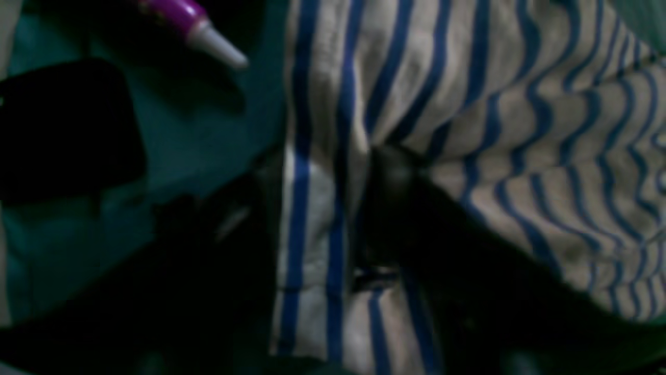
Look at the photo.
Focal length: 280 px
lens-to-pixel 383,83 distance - 102 mm.
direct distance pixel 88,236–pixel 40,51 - 61 mm.
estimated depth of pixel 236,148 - 103 mm.
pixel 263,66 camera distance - 101 mm.
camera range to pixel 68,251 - 97 mm.
